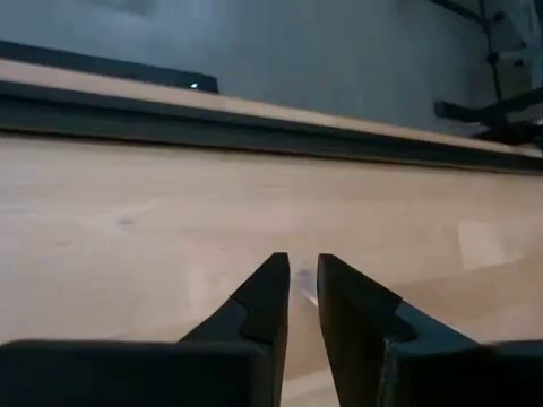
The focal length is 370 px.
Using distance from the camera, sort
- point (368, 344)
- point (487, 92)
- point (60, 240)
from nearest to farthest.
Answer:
point (368, 344), point (60, 240), point (487, 92)

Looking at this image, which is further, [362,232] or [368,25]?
[368,25]

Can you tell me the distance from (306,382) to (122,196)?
16.5 centimetres

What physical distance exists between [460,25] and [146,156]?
8.779ft

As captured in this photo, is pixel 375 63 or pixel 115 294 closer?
pixel 115 294

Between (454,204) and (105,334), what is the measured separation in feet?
1.10

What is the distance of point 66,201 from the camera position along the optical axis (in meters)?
0.18

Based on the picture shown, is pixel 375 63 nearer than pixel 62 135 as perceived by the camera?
No

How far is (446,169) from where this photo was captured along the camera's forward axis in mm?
374

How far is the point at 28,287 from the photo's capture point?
163mm

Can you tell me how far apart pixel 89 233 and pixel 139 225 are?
25 millimetres

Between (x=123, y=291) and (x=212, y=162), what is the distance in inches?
3.57

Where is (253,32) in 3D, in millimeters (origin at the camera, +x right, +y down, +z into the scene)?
(-68, -649, 1387)

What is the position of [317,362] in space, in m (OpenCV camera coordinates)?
(0.031, 0.107, 0.246)

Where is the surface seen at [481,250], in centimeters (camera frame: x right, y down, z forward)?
(21.8, 4.9, 38.7)

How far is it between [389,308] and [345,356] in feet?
0.05

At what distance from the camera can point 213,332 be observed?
6.0cm

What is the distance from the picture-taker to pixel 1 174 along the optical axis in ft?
0.54

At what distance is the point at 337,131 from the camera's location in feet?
0.88

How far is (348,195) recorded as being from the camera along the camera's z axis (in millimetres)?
289

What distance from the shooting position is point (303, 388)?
237 mm

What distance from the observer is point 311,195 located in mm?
267

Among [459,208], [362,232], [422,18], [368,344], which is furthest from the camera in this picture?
[422,18]
